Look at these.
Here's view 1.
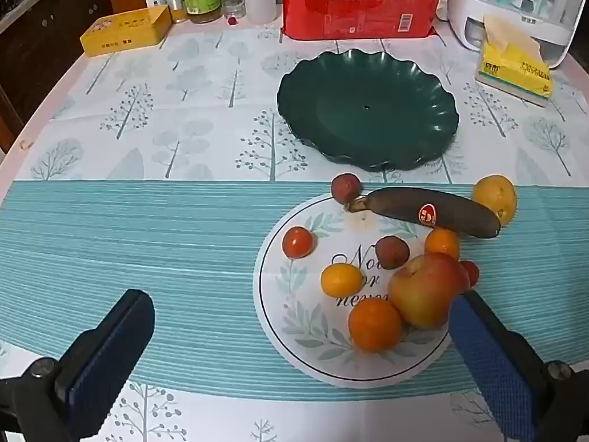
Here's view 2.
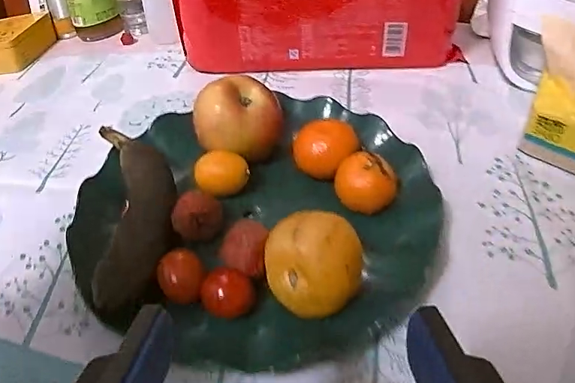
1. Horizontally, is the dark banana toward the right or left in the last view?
left
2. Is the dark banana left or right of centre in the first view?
right
